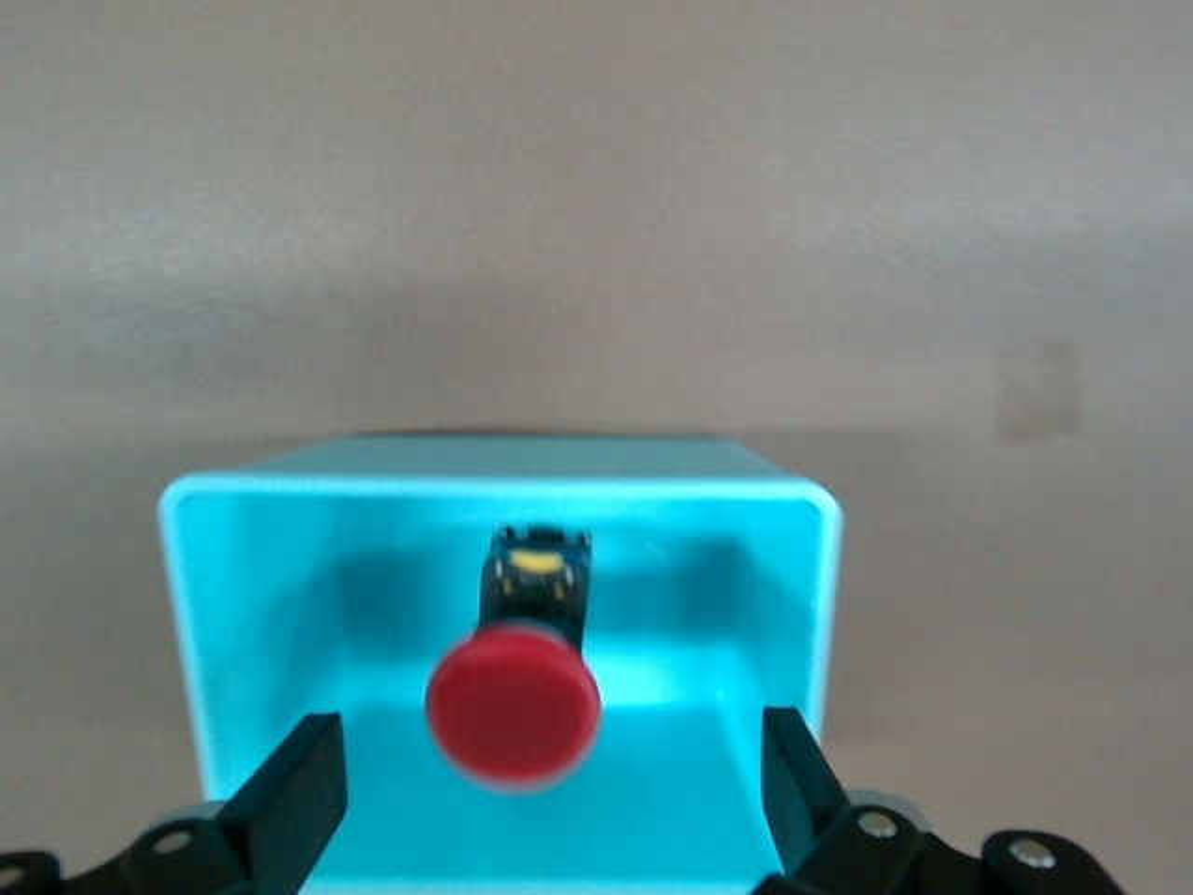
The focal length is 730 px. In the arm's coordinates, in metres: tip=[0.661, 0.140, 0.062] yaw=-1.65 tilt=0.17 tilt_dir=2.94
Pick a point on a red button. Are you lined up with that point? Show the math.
Red button: at (511, 694)
Spot straight below the gripper: (556, 728)
Gap right in the image ~ -0.008 m
Gap up in the image ~ 0.015 m
Image right, in the arm's axes = (cos(yaw), sin(yaw)) = (cos(-1.65), sin(-1.65)) = (-0.079, -0.997)
Image up, in the arm's axes = (-sin(yaw), cos(yaw)) = (0.997, -0.079)
Move = gap right * image right + gap up * image up = -0.008 * (-0.079, -0.997) + 0.015 * (0.997, -0.079) = (0.016, 0.007) m
Goal = tip + move = (0.661, 0.140) + (0.016, 0.007) = (0.677, 0.147) m
Distance to move = sqrt(0.016**2 + 0.007**2) = 0.017 m
Lined up (within 0.02 m)? 0.017 < 0.02, so yes
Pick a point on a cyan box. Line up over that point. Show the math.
Cyan box: at (325, 560)
Spot straight below the gripper: (556, 728)
Gap right in the image ~ -0.075 m
Gap up in the image ~ 0.017 m
Image right, in the arm's axes = (cos(yaw), sin(yaw)) = (cos(-1.65), sin(-1.65)) = (-0.079, -0.997)
Image up, in the arm's axes = (-sin(yaw), cos(yaw)) = (0.997, -0.079)
Move = gap right * image right + gap up * image up = -0.075 * (-0.079, -0.997) + 0.017 * (0.997, -0.079) = (0.023, 0.073) m
Goal = tip + move = (0.661, 0.140) + (0.023, 0.073) = (0.684, 0.213) m
Distance to move = sqrt(0.023**2 + 0.073**2) = 0.077 m
Lined up to begin with (within 0.02 m)? 0.077 >= 0.02, so no
